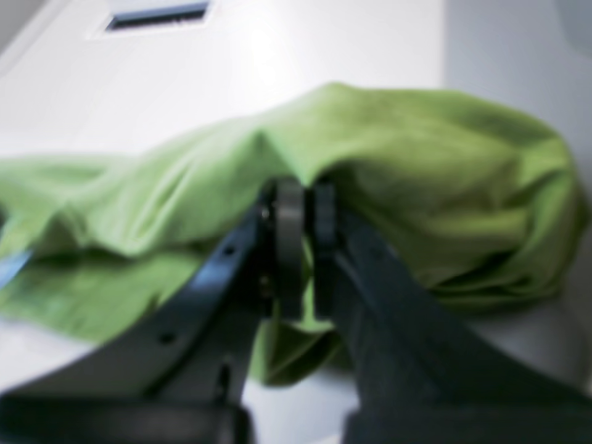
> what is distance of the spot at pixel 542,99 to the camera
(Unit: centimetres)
29.5 centimetres
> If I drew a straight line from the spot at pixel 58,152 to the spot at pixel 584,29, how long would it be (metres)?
0.595 metres
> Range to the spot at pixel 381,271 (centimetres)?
7.5 centimetres
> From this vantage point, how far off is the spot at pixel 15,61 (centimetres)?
57.7 centimetres
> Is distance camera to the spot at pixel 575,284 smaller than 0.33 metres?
yes
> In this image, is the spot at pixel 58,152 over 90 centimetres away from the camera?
no
